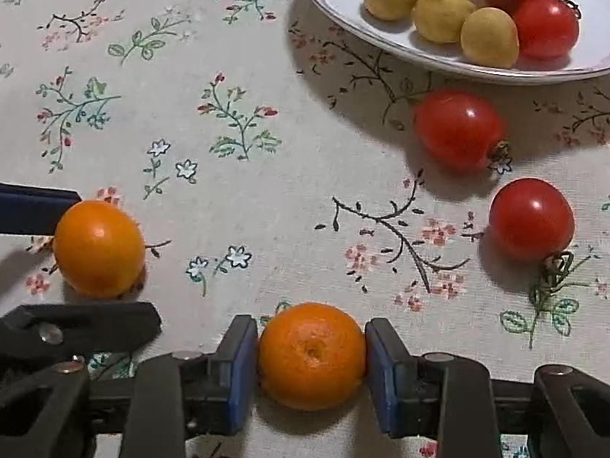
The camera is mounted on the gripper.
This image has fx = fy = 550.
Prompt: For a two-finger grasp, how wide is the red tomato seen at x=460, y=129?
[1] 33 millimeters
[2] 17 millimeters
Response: [1]

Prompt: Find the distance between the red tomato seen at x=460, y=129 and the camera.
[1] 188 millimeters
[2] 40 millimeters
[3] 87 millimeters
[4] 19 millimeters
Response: [1]

